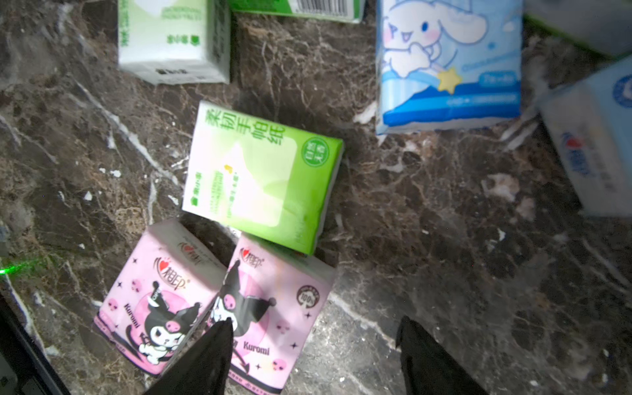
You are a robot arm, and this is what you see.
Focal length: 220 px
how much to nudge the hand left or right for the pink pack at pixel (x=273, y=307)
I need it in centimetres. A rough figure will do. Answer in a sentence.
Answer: Taken left-right from the claw, the pink pack at pixel (x=273, y=307) is located 2 cm to the left.
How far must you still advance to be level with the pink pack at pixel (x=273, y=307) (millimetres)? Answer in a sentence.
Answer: Depth-wise, along the approach, the pink pack at pixel (x=273, y=307) lies in front of the fingers by 13 mm.
